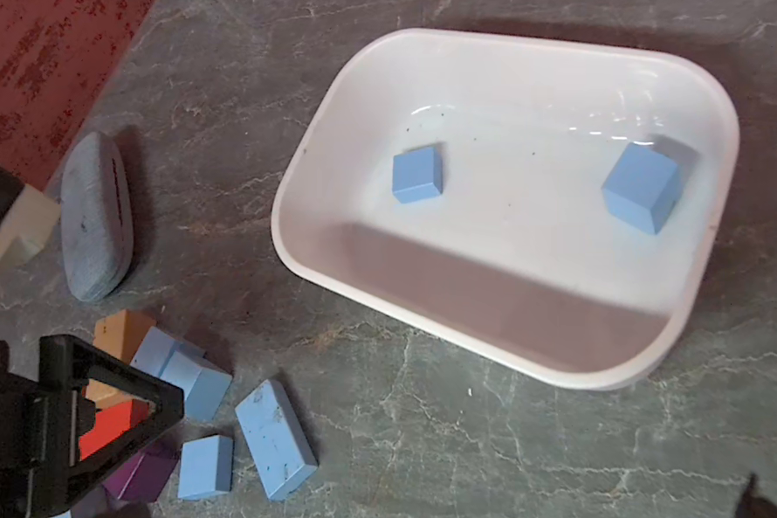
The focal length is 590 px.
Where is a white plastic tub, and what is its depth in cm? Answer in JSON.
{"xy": [506, 264], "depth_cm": 35.1}
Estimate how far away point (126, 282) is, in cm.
48.6
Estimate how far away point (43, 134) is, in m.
0.66
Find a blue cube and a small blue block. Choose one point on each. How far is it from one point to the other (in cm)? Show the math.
Blue cube: pixel (419, 169), depth ≈ 38.8 cm
Small blue block: pixel (279, 449), depth ≈ 34.7 cm
Offset across the image ≈ 17.7 cm
Depth offset = 38.8 − 34.7 = 4.1 cm
Distance = √(offset across the image² + depth offset²) = √(17.7² + 4.1²) = 18.2 cm
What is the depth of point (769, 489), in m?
0.26
